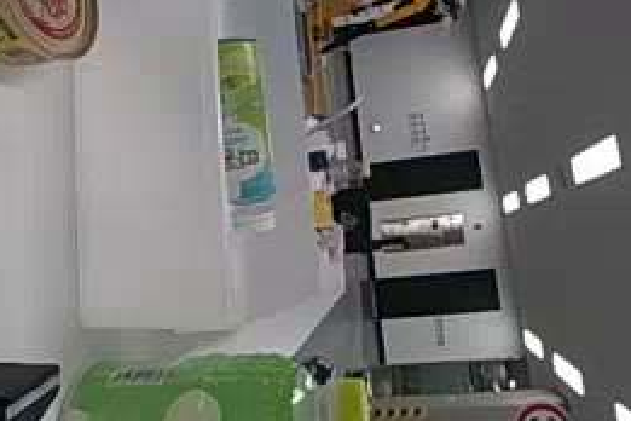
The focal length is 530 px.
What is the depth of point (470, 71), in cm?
907.2
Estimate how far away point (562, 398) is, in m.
6.613
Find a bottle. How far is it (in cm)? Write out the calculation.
Pixel: (216, 407)
Edges: (61, 408), (368, 408)
Span in pixels = 368 - 61 = 307 px
Actual span ≈ 15.6 cm
Distance = focal length × actual span / span in pixels = 530 × 15.6 / 307 = 26.9 cm
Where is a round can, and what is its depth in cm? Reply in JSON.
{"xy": [25, 22], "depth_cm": 23.4}
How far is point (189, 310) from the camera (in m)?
0.273
